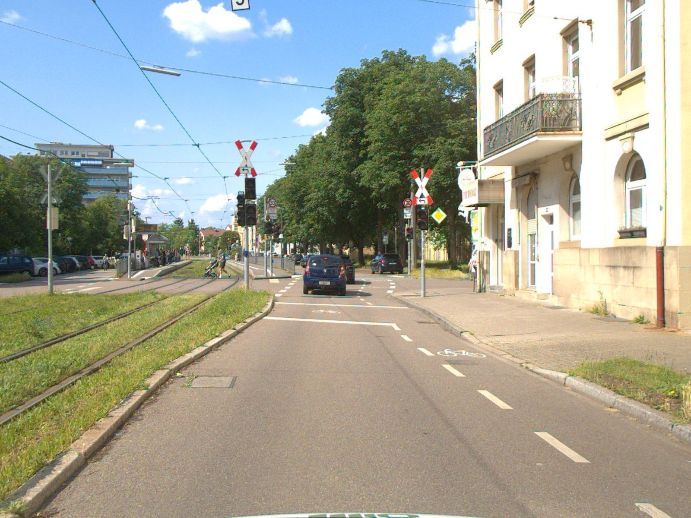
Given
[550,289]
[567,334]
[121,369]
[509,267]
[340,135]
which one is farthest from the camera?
[340,135]

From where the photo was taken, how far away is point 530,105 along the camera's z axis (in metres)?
18.7

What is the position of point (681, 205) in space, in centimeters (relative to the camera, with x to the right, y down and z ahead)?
(648, -99, 1365)

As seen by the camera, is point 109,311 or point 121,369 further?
point 109,311

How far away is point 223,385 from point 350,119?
4753 centimetres

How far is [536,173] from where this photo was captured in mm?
21301

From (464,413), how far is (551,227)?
15360 mm

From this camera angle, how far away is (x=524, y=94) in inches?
906

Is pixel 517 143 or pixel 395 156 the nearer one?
pixel 517 143

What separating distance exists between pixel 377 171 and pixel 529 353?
3663 cm

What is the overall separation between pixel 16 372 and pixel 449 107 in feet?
130

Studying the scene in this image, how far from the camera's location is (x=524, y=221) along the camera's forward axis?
2298 cm

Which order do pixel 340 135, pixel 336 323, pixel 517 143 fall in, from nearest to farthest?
pixel 336 323 < pixel 517 143 < pixel 340 135

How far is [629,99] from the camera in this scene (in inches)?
626

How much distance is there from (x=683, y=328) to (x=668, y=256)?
4.63 ft

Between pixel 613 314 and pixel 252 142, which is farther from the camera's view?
pixel 252 142

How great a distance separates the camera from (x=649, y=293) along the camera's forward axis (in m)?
14.8

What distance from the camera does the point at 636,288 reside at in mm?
15270

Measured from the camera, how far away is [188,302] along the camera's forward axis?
794 inches

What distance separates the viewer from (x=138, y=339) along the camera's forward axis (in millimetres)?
12215

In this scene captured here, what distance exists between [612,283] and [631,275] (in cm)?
90

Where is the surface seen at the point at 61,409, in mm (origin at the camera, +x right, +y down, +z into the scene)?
(-2633, 1335, 6403)

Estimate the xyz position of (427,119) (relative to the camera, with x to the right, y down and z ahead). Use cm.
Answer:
(520, -845, 4426)
